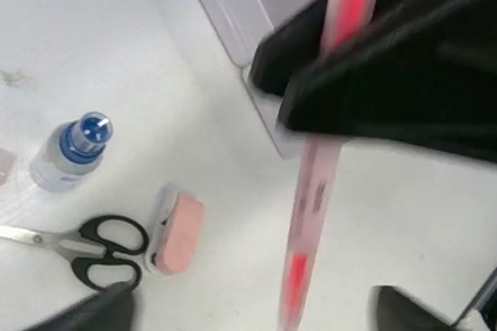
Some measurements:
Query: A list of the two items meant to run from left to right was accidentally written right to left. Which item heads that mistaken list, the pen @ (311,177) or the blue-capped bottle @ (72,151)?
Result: the pen
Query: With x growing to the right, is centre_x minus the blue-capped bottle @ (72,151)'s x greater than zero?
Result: yes
